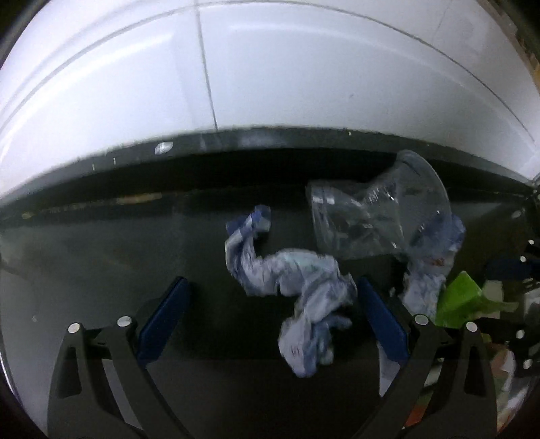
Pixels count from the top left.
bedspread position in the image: not in the image
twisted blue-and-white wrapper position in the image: [297, 287]
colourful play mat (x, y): no colourful play mat in this image
